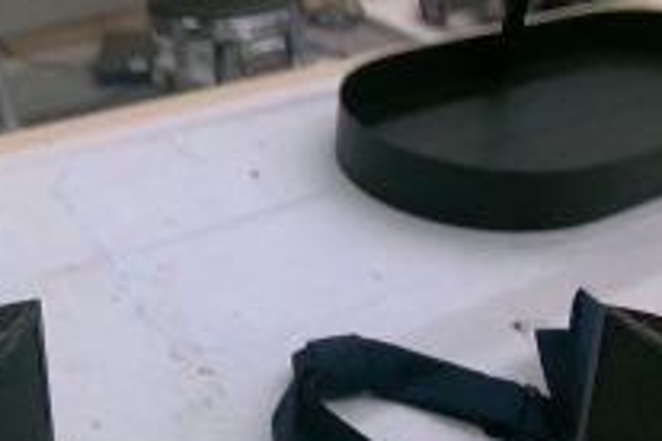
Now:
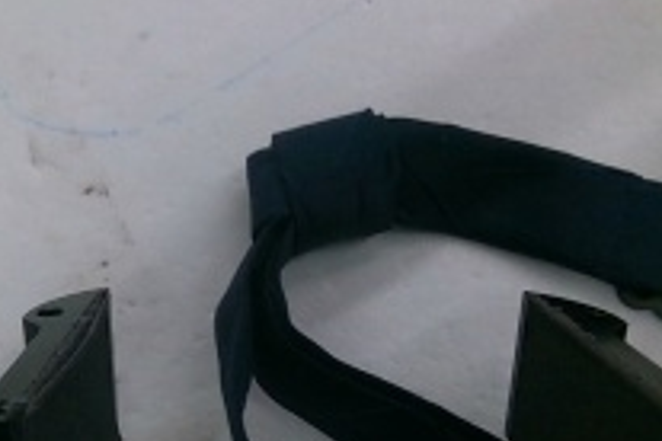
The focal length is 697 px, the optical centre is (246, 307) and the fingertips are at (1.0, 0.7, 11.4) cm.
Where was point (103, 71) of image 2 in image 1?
[215, 324]
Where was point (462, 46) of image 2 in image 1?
[400, 329]
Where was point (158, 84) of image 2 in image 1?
[243, 331]
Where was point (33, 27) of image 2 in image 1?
[179, 304]
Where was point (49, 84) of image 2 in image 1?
[185, 327]
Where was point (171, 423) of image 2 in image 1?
out of view
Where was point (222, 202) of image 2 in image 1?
[275, 381]
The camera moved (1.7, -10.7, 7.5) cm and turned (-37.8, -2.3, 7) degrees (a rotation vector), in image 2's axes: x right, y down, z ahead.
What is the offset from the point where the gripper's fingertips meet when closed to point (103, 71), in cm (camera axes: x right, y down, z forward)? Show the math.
Match in image 1: (215, 324)
Lens distortion: small
Corrected for the turn = (215, 324) rotated by (37.8, 2.3, -7) degrees = (209, -202)
Parallax in y = -202 − 71 = -273 px
Pixels from centre = -202 − 307 = -509 px
Depth = (focal length × move down − pixels from centre × move ahead) / parallax = (697 × (-10.7) − (-509) × 7.5) / (-273) = (-7457.9 − (-3817.5)) / (-273) = -3640.4 / (-273) = 13.3 cm
Right of the camera = (x − centre x) × depth / focal length = (103 − 246) × 13.3 / 697 = -2.7 cm
Down from the camera = (y − centre y) × depth / focal length = (71 − 307) × 13.3 / 697 = -4.5 cm
Offset = (right, down, depth) − fingertips = (-2.7, -4.5, 13.3) − (1.0, 0.7, 11.4) = (-3.7, -5.2, 1.9) cm
Between the fingers? no
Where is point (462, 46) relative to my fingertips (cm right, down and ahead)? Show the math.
Match in image 1: (400, 329)
Lens distortion: small
Corrected for the turn = (400, 329) rotated by (37.8, 2.3, -7) degrees = (441, -231)
Parallax in y = -231 − 46 = -277 px
Pixels from centre = -231 − 307 = -538 px
Depth = (focal length × move down − pixels from centre × move ahead) / parallax = (697 × (-10.7) − (-538) × 7.5) / (-277) = (-7457.9 − (-4035)) / (-277) = -3422.9 / (-277) = 12.4 cm
Right of the camera = (x − centre x) × depth / focal length = (462 − 246) × 12.4 / 697 = 3.8 cm
Down from the camera = (y − centre y) × depth / focal length = (46 − 307) × 12.4 / 697 = -4.6 cm
Offset = (right, down, depth) − fingertips = (3.8, -4.6, 12.4) − (1.0, 0.7, 11.4) = (2.8, -5.3, 1.0) cm
Between the fingers? no
